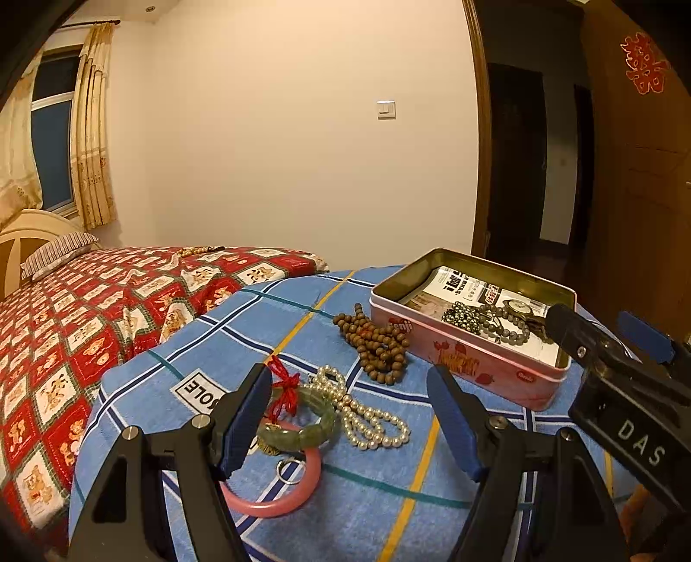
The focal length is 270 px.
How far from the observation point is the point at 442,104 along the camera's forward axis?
3.009 ft

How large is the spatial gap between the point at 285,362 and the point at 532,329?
0.842 ft

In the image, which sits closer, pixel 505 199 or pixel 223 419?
pixel 223 419

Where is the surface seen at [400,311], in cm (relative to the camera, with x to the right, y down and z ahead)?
(4.6, 1.2, 23.3)

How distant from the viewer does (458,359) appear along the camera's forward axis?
203mm

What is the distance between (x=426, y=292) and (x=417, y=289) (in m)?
0.012

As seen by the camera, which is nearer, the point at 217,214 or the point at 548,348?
the point at 548,348

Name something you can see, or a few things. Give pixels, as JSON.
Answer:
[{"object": "pink bangle", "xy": [280, 496]}, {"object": "bead strand", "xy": [198, 250]}, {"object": "small ring", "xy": [289, 471]}, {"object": "green jade bracelet", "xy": [302, 426]}, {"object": "red patterned cover", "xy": [86, 311]}, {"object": "pearl necklace", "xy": [366, 415]}]

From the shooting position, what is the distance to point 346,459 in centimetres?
15.0

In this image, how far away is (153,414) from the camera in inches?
6.09

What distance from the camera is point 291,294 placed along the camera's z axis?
0.323 m

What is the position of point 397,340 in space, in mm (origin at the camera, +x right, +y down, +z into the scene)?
(42, 36, 223)

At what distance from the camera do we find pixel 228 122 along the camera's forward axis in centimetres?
120.5

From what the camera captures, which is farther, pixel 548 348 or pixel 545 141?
pixel 545 141

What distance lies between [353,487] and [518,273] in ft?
0.915

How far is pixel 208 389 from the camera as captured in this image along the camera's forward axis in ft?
0.641

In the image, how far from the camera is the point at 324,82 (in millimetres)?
994

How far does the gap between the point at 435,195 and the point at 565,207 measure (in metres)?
2.229
